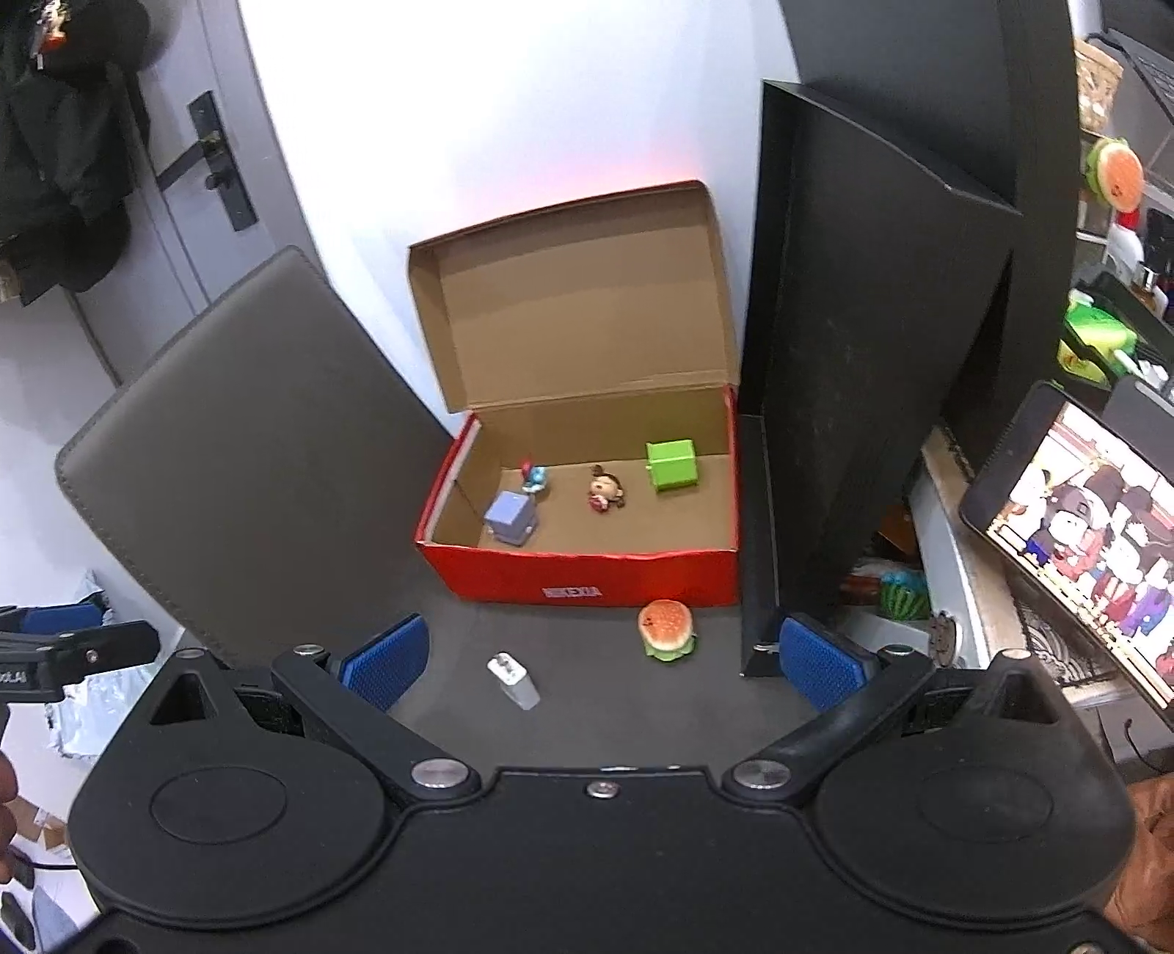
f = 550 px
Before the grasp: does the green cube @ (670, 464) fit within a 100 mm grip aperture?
yes
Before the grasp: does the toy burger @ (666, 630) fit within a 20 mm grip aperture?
no
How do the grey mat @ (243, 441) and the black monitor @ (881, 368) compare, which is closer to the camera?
the black monitor
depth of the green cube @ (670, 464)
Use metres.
0.588 m
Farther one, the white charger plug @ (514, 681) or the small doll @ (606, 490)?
the small doll
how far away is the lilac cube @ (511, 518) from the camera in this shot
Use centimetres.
58.5 cm
